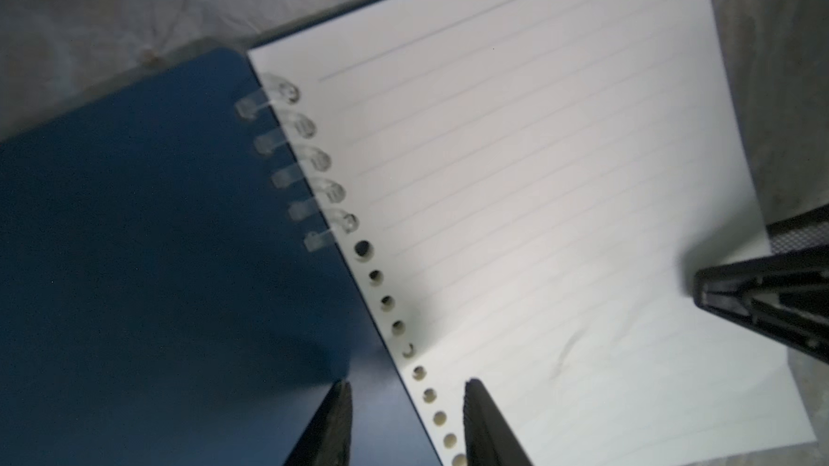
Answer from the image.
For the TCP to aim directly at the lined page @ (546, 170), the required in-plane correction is 5.2 cm to the right and 4.8 cm up.
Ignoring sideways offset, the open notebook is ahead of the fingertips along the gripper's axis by 1.5 cm.
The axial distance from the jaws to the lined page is 4.8 cm.
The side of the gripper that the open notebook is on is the left.
